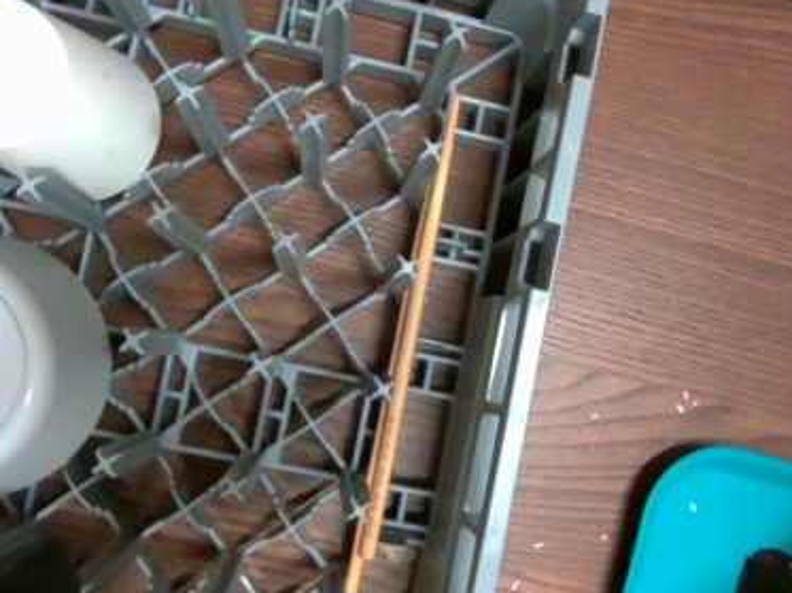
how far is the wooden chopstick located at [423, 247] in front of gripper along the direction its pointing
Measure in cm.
~24.5 centimeters
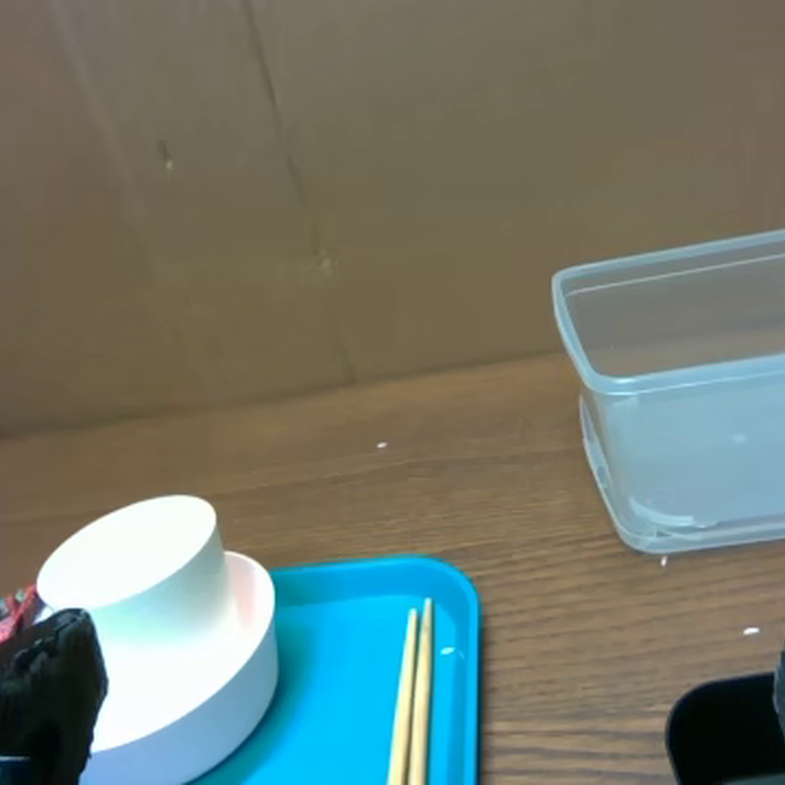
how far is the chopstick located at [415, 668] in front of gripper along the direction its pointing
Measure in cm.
~17.4 centimeters
